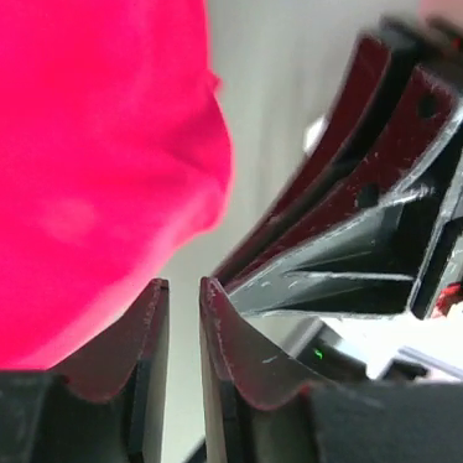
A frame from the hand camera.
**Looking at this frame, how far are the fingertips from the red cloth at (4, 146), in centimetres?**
10.0 centimetres from the fingertips.

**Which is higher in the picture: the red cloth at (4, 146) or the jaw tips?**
The red cloth at (4, 146) is higher in the picture.

